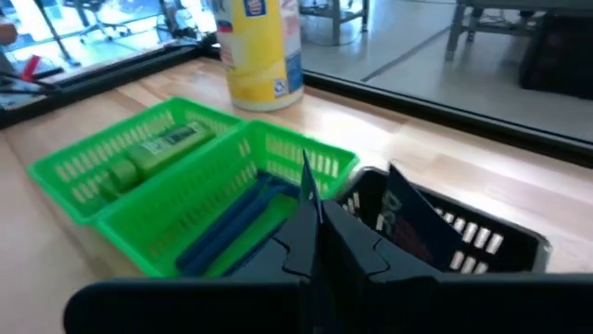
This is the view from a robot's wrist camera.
The depth of the spot at [502, 84] is 2282 millimeters.
The distance from the camera to the spot at [278, 57] is 368 millimeters.
The distance of the spot at [563, 120] from the spot at [290, 95] is about 2250 millimeters.
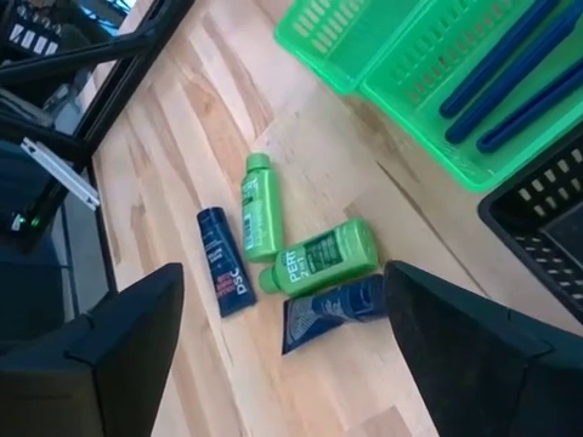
The depth of the spot at [92, 376] is 55 millimeters.
The distance from the camera to the spot at [484, 277] is 250 millimeters.
The distance of the spot at [296, 61] from the spot at [92, 376] is about 379 millimeters.
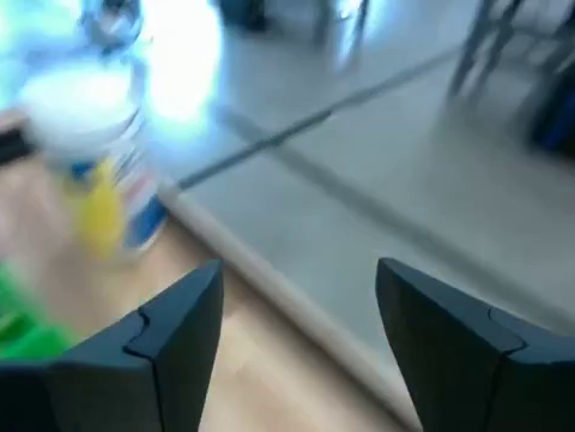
The depth of the spot at [289, 261] is 1656 millimeters.
The distance from the camera to the spot at [464, 268] is 1707 millimeters.
The distance of the spot at [477, 357] from the spot at [464, 268] is about 1805 millimeters.
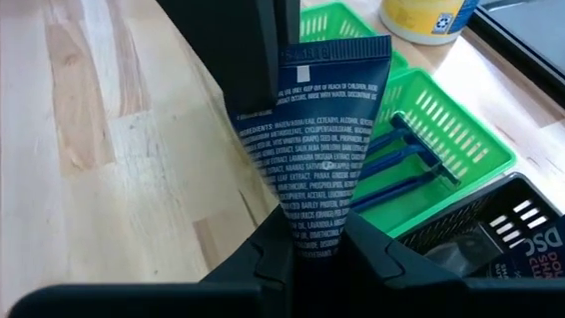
The depth of the spot at [262, 149] is 81 millimeters.
The distance from the camera to the spot at [481, 72] is 376 millimeters.
The distance of the spot at [324, 250] from the spot at [481, 72] is about 392 millimeters.
